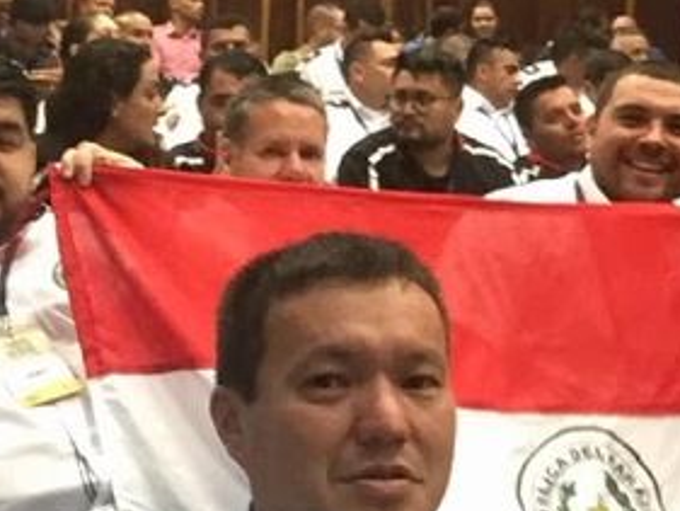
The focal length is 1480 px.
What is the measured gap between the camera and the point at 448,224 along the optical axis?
8.40 feet

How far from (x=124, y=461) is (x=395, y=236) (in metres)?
0.61

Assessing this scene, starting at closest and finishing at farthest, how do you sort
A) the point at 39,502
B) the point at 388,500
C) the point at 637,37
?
the point at 388,500 < the point at 39,502 < the point at 637,37

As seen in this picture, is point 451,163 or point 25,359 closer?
point 25,359

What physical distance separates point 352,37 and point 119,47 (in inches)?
122

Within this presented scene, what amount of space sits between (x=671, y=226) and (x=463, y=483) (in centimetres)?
64

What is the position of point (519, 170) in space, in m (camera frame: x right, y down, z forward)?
(0.65, -0.31, 5.39)

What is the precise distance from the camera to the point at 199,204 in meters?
2.43

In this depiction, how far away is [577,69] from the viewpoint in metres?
7.45

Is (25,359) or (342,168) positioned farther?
(342,168)

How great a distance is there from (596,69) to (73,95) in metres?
3.27

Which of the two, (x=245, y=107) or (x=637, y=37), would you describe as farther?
(x=637, y=37)

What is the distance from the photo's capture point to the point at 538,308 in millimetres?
2569

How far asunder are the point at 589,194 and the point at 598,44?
467 cm

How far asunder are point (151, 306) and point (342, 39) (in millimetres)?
5623

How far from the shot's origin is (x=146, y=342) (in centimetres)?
232

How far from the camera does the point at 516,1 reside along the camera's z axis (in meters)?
11.0

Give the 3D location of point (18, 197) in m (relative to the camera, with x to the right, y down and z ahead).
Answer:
(-0.54, -0.10, 2.48)

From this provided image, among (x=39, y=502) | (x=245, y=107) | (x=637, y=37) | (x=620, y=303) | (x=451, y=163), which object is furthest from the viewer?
(x=637, y=37)

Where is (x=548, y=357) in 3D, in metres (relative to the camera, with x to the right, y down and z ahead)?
(0.35, 0.17, 2.53)

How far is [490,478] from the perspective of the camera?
2412 mm

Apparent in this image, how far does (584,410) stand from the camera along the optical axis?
253 cm

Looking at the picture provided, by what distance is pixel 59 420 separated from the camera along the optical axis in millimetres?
2294
